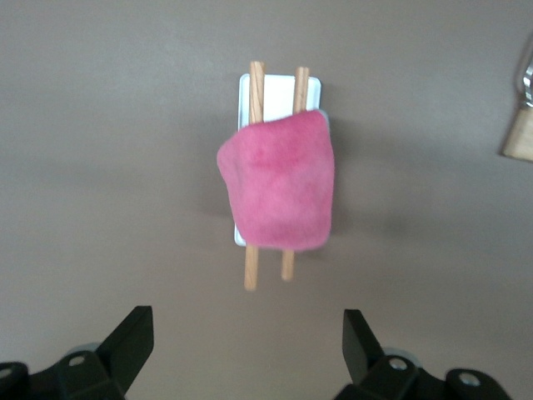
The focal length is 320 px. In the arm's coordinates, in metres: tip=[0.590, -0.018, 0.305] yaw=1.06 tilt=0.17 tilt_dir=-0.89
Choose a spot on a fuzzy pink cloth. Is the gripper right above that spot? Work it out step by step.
Fuzzy pink cloth: at (276, 168)
Going straight down, the gripper lands at: (270, 221)
Offset right in the image ≈ 0.008 m
Offset up in the image ≈ 0.055 m
Image right, in the arm's axes = (cos(yaw), sin(yaw)) = (cos(1.06), sin(1.06)) = (0.489, 0.872)
Image up, in the arm's axes = (-sin(yaw), cos(yaw)) = (-0.872, 0.489)
Move = offset right × image right + offset up × image up = 0.008 × (0.489, 0.872) + 0.055 × (-0.872, 0.489) = (-0.044, 0.034) m
New position = tip + move = (0.590, -0.018) + (-0.044, 0.034) = (0.546, 0.016) m
Length of the move = √((-0.044)² + 0.034²) = 0.056 m
Lined up (within 0.02 m)? 0.056 ≥ 0.02, so no
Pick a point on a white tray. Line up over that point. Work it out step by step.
White tray: at (276, 107)
Going straight down, the gripper lands at: (270, 221)
Offset right in the image ≈ 0.004 m
Offset up in the image ≈ 0.119 m
Image right, in the arm's axes = (cos(yaw), sin(yaw)) = (cos(1.06), sin(1.06)) = (0.489, 0.872)
Image up, in the arm's axes = (-sin(yaw), cos(yaw)) = (-0.872, 0.489)
Move = offset right × image right + offset up × image up = 0.004 × (0.489, 0.872) + 0.119 × (-0.872, 0.489) = (-0.102, 0.062) m
New position = tip + move = (0.590, -0.018) + (-0.102, 0.062) = (0.488, 0.044) m
Length of the move = √((-0.102)² + 0.062²) = 0.119 m
Already lined up (within 0.02 m)? 0.119 ≥ 0.02, so no
